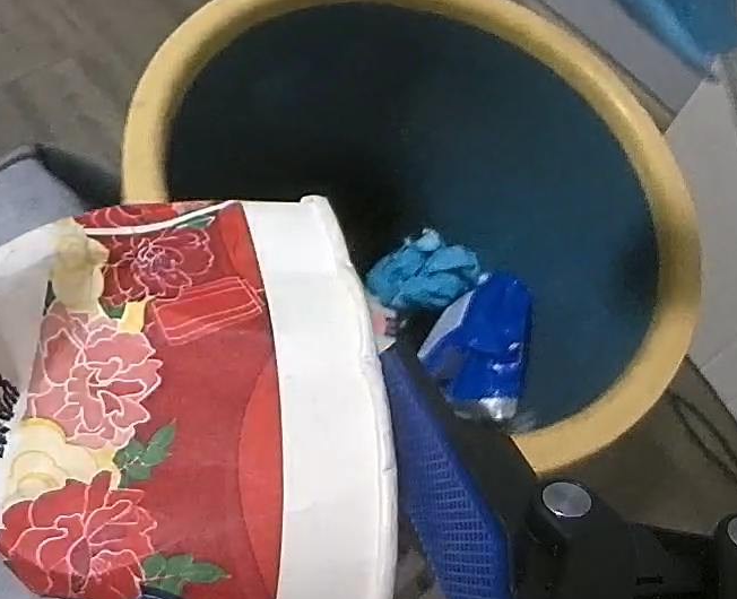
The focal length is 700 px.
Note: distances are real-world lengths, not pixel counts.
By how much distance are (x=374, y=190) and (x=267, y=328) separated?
0.347 m

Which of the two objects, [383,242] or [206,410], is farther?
[383,242]

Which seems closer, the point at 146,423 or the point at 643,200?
the point at 146,423

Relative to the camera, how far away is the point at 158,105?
260 millimetres

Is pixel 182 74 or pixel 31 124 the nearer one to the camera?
pixel 182 74

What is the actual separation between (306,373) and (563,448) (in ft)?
0.491

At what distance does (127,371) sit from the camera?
0.117m

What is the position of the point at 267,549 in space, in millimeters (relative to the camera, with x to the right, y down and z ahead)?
(-13, 37, 98)

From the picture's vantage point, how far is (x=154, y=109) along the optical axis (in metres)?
0.258

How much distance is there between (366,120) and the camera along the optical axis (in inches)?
16.10

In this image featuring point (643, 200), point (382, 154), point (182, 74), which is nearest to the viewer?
point (182, 74)

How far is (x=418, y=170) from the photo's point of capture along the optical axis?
0.447 meters

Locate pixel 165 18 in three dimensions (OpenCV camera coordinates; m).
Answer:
(-0.201, -0.289, 0.651)

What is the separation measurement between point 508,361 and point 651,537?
0.304 m

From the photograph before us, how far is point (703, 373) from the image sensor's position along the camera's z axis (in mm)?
600

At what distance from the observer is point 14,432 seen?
102mm

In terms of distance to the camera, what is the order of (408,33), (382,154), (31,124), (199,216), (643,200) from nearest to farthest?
(199,216), (643,200), (408,33), (382,154), (31,124)

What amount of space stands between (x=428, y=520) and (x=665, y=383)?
19.7 centimetres

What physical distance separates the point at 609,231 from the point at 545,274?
0.218ft

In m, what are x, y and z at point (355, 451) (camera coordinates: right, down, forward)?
(-0.001, 0.024, 0.108)

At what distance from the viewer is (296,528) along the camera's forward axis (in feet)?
0.329

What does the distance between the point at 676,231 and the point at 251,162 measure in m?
0.227

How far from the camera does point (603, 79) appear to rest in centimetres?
34.0
